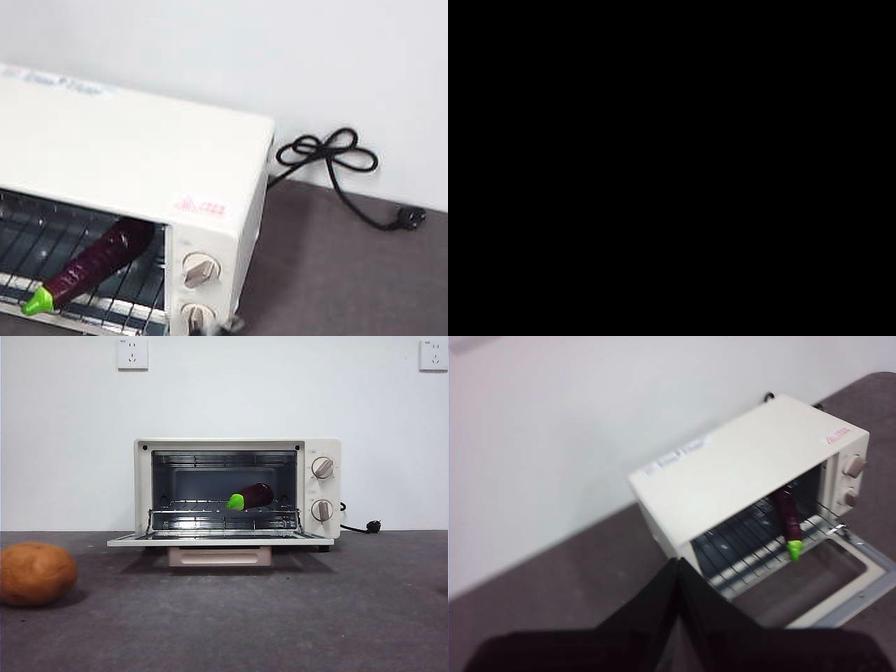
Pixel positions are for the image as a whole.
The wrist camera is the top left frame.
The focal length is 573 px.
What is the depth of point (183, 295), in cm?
58.6
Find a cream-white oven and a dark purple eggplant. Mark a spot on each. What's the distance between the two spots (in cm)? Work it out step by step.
Cream-white oven: pixel (100, 130), depth ≈ 61.6 cm
Dark purple eggplant: pixel (94, 262), depth ≈ 59.7 cm
Offset in the image plane ≈ 14.0 cm
Depth offset = 61.6 − 59.7 = 1.9 cm
Total distance = √(offset in the image plane² + depth offset²) = √(14.0² + 1.9²) = 14.1 cm
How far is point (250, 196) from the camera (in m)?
0.56
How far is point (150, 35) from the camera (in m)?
0.82
